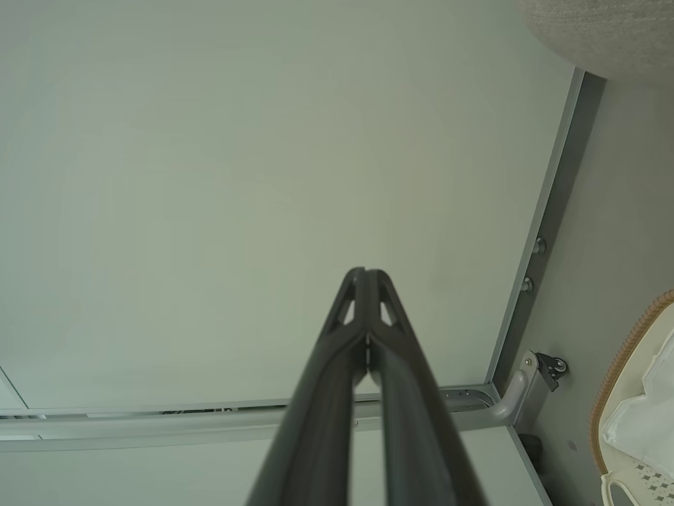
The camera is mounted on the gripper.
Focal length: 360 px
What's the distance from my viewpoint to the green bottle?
I don't see any green bottle in this image.
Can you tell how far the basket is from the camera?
379mm
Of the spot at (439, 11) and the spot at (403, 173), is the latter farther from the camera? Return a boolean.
true
